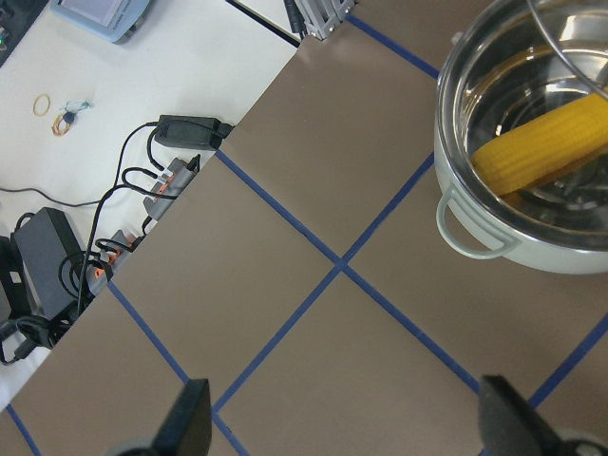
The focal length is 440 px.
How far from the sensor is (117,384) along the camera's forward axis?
1.911ft

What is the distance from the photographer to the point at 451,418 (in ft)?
1.475

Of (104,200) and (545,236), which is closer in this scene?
(545,236)

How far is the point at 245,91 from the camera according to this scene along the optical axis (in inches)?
27.00

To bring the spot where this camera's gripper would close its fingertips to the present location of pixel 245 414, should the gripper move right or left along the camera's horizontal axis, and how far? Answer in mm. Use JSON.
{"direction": "left", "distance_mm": 86}

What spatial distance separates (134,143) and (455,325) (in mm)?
577

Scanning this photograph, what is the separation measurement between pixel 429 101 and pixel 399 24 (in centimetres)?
11.3

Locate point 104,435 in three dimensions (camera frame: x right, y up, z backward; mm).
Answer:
(-266, -273, -574)

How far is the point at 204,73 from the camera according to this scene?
0.719m

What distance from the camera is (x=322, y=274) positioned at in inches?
20.50

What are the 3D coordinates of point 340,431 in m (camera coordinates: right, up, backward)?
(0.036, -0.224, -0.481)

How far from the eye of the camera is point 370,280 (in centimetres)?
50.2

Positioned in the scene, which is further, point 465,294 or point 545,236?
point 465,294

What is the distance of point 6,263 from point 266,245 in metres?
0.495

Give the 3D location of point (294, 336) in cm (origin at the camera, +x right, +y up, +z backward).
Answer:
(-1.7, -12.9, -51.8)

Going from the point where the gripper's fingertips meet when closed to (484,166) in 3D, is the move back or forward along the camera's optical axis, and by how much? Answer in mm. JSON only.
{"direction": "forward", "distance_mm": 238}

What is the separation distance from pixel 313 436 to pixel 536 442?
0.423 metres

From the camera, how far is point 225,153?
0.593 m

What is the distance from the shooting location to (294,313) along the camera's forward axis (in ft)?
1.716

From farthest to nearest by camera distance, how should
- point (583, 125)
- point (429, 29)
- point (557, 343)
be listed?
point (429, 29) > point (557, 343) > point (583, 125)

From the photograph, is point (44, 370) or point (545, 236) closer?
point (545, 236)

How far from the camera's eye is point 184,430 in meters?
0.116

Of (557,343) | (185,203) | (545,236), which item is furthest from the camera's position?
(185,203)

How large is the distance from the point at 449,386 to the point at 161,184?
49.7 centimetres

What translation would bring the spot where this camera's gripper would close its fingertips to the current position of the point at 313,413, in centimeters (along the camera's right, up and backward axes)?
(-0.6, -15.2, -33.4)

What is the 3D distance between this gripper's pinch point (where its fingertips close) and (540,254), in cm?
27.1

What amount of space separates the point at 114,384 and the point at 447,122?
524mm
